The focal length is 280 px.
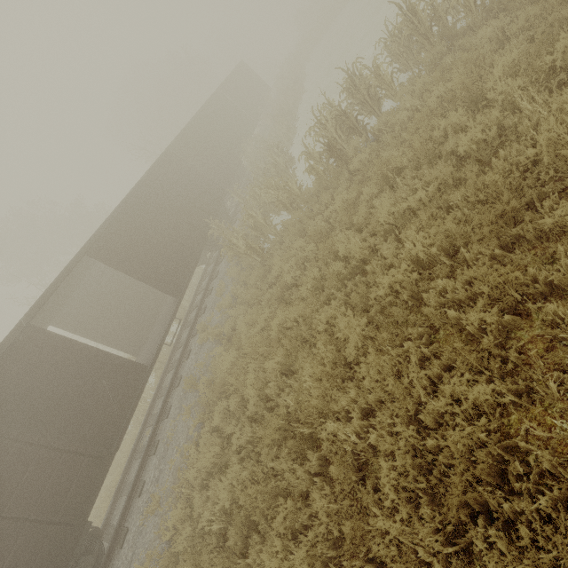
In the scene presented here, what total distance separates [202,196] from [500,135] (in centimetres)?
1272

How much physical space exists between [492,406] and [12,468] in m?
9.41

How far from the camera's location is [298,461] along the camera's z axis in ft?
14.7

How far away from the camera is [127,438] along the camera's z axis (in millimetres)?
12328

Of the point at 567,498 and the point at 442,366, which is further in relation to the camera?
the point at 442,366

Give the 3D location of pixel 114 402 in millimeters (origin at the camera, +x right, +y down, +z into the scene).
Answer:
(-4862, 3390, 8125)

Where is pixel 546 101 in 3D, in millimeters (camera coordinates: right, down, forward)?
(3762, -2616, 4074)

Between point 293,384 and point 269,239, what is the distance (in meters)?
6.52

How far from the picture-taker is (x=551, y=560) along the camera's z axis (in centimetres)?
222

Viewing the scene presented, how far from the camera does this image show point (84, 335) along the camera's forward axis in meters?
11.4

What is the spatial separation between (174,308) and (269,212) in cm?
568

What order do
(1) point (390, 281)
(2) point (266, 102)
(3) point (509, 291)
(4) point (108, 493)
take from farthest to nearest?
(2) point (266, 102) > (4) point (108, 493) > (1) point (390, 281) > (3) point (509, 291)

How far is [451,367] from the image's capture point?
361 centimetres

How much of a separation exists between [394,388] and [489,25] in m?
8.16

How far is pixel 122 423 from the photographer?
802cm

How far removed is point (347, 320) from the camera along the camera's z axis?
4.86 meters

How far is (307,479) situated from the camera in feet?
13.8

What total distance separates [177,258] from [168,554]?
913 centimetres

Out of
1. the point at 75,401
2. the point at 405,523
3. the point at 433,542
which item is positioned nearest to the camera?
the point at 433,542

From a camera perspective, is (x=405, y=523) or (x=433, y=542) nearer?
(x=433, y=542)

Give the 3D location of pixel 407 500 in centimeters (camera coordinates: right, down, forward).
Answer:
(137, 239, 314)

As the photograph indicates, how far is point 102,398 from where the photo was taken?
8.01 m

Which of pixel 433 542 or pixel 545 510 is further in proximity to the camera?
pixel 433 542
